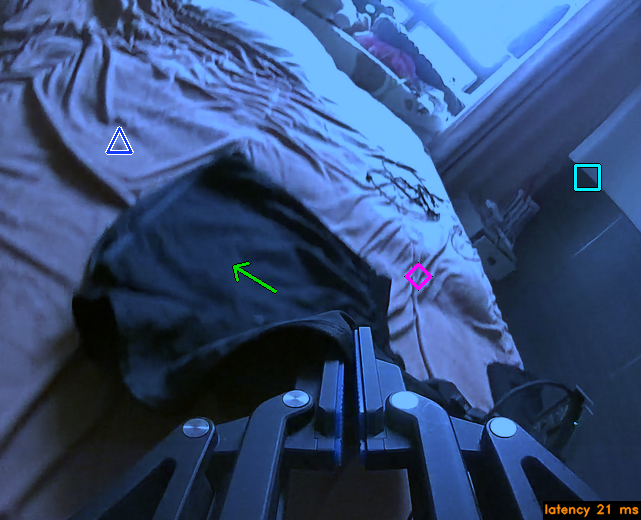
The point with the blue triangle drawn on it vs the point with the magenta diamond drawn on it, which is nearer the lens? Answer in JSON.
{"answer": "point with the blue triangle drawn on it"}
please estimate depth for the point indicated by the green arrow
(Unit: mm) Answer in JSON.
{"answer_mm": 341}
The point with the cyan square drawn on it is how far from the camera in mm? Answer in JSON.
{"answer_mm": 1433}
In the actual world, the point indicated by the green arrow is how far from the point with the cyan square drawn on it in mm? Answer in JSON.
{"answer_mm": 2124}
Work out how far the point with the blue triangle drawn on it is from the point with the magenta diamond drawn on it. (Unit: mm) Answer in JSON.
{"answer_mm": 566}
